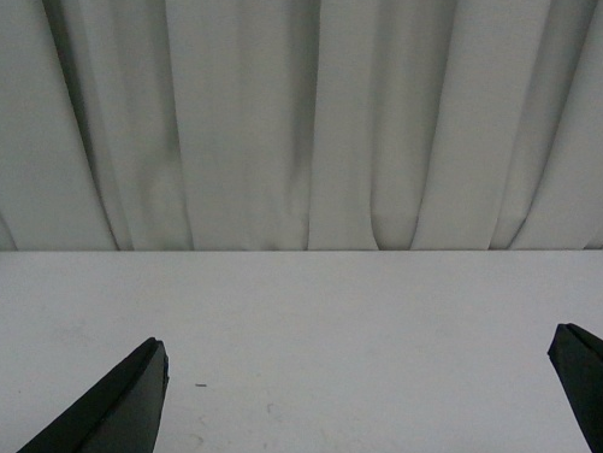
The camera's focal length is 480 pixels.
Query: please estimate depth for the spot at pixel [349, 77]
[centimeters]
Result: About 42.9 centimetres from the camera.
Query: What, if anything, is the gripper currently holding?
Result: Nothing.
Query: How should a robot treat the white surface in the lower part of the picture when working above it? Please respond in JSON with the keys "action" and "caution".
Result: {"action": "approach slowly from above", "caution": "avoid scraping or pressing the fingertips hard against the surface"}
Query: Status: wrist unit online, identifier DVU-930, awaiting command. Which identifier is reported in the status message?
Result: DVU-930
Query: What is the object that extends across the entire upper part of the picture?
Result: It is a pale grey curtain hanging in vertical folds.
